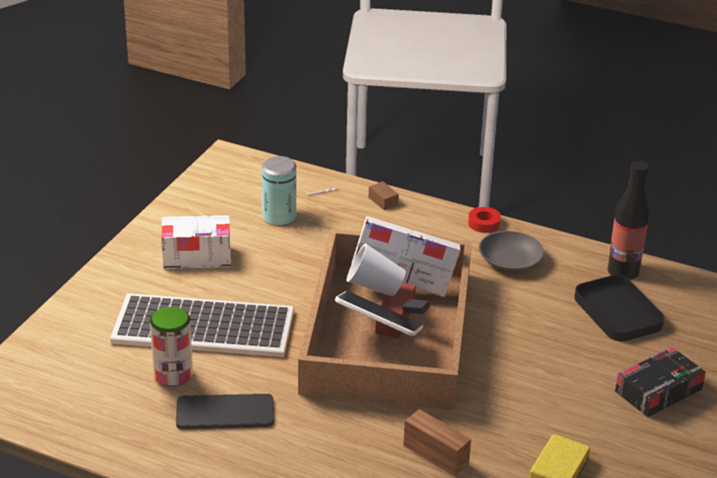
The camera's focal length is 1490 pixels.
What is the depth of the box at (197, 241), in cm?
269.5
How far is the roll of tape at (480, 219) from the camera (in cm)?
284.0
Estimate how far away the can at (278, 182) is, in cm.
287.2
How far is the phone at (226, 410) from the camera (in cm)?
242.1
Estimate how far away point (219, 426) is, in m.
2.387
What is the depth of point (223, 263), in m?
2.745
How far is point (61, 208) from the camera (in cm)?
425.5
